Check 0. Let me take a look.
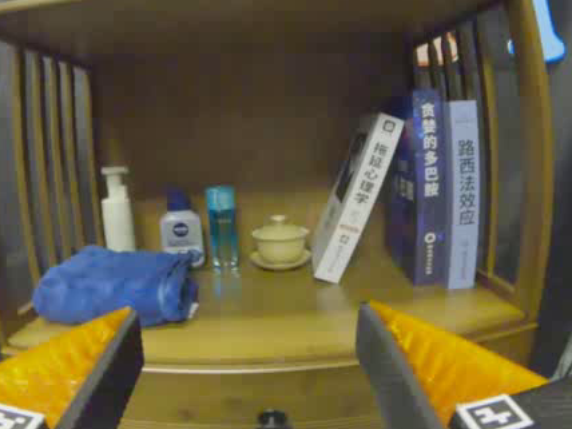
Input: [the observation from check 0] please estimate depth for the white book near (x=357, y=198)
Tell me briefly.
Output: Its depth is about 53.9 centimeters.
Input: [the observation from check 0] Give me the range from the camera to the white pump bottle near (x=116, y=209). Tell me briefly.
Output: Close to 60.1 centimeters.
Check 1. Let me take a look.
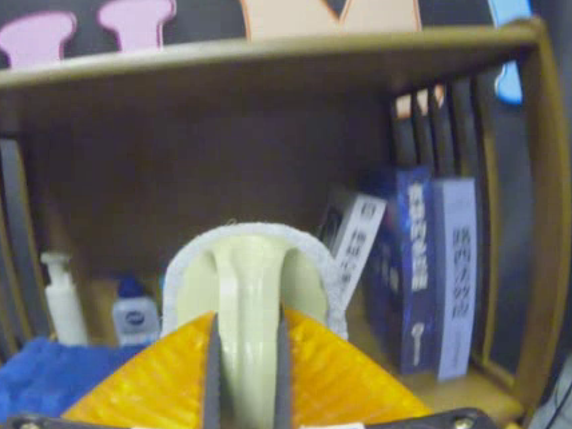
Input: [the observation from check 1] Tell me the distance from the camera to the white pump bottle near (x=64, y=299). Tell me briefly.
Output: 50.5 centimeters.
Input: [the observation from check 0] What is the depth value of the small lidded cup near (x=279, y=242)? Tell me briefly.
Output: Looks like 60.1 centimeters.
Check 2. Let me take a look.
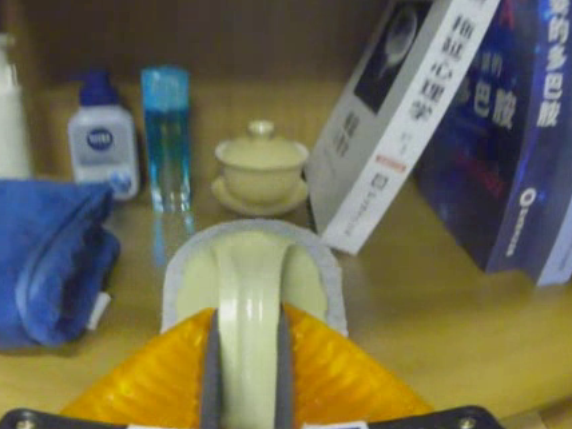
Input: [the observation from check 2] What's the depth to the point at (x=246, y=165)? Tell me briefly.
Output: 34.1 centimeters from the camera.
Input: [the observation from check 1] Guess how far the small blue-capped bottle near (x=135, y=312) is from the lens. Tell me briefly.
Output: It's 53.1 centimeters away.
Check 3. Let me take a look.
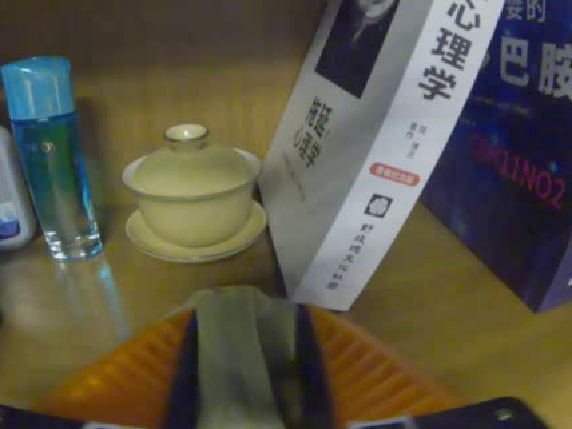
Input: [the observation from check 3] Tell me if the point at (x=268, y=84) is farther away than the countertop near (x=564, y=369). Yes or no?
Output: yes
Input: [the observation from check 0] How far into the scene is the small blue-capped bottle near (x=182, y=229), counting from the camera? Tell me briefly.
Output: The depth is 63.0 centimeters.
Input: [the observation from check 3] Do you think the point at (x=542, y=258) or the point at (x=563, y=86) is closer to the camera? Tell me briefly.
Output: Pretty sure it's the point at (x=563, y=86).
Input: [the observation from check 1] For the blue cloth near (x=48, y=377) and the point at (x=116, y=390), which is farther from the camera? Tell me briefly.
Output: The more distant is the blue cloth near (x=48, y=377).
